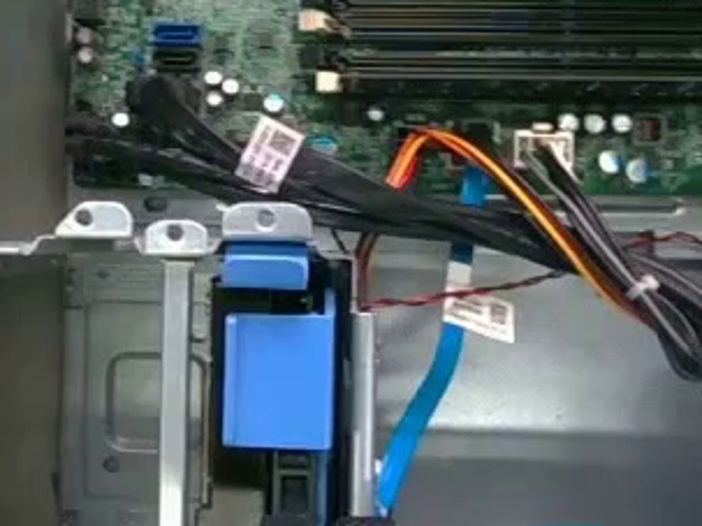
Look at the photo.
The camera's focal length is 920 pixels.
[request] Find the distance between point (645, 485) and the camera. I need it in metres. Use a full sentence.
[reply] From the lens, point (645, 485) is about 0.346 meters away.
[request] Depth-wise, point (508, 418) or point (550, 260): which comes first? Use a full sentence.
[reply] Between point (508, 418) and point (550, 260), the one closer to the camera is point (550, 260).
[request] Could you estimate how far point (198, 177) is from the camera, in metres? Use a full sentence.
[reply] The distance from the camera to point (198, 177) is 0.262 meters.
